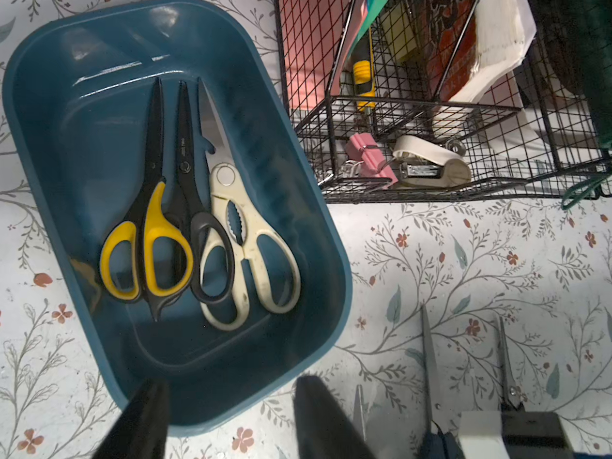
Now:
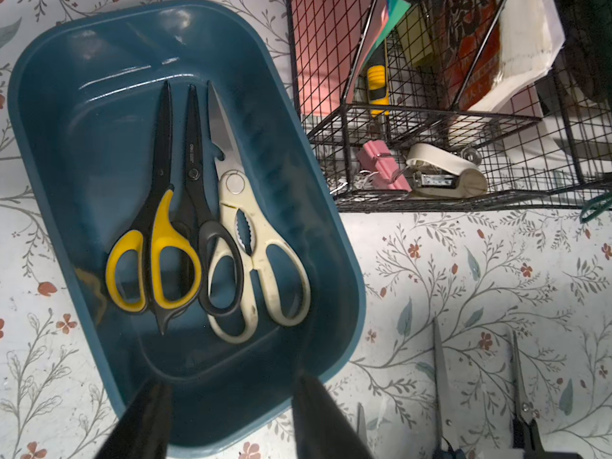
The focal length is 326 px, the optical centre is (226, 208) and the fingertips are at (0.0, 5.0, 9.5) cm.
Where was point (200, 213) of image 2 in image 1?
[192, 204]
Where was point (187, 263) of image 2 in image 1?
[180, 253]
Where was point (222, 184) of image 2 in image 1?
[213, 177]
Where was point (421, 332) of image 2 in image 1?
[410, 319]
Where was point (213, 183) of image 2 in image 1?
[204, 175]
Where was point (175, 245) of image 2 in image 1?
[168, 235]
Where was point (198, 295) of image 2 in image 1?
[190, 284]
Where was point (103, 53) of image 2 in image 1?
[95, 51]
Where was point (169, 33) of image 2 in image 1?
[158, 30]
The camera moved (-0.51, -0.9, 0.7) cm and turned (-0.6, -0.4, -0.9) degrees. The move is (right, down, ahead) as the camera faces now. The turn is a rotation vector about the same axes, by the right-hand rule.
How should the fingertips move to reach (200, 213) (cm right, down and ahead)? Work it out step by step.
Match in image 1: (192, 204)
Lens distortion: small, but non-square pixels can throw off triangulation
Depth ≈ 24.8 cm
Right of the camera = (x − centre x) × depth / focal length = (200 − 226) × 24.8 / 326 = -2.0 cm
Down from the camera = (y − centre y) × depth / focal length = (213 − 208) × 24.8 / 326 = 0.4 cm
Offset = (right, down, depth) − fingertips = (-2.0, 0.4, 24.8) − (0.0, 5.0, 9.5) = (-2.0, -4.6, 15.3) cm
Between the fingers? no
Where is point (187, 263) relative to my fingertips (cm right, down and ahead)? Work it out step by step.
Match in image 1: (180, 253)
Lens distortion: small
With the camera's turn undone = (180, 253) rotated by (0.6, 0.4, 0.9) degrees = (182, 249)
Shift in y = 249 − 263 = -14 px
Pixels from centre = 249 − 208 = 41 px
Depth = (focal length × move down − pixels from centre × move ahead) / shift = (326 × (-0.9) − 41 × 0.7) / (-14) = (-293.4 − 28.7) / (-14) = -322.1 / (-14) = 23.0 cm
Right of the camera ≈ -2.8 cm
Down from the camera ≈ 3.6 cm
Offset = (right, down, depth) − fingertips = (-2.8, 3.6, 23.0) − (0.0, 5.0, 9.5) = (-2.8, -1.4, 13.5) cm
Between the fingers? no
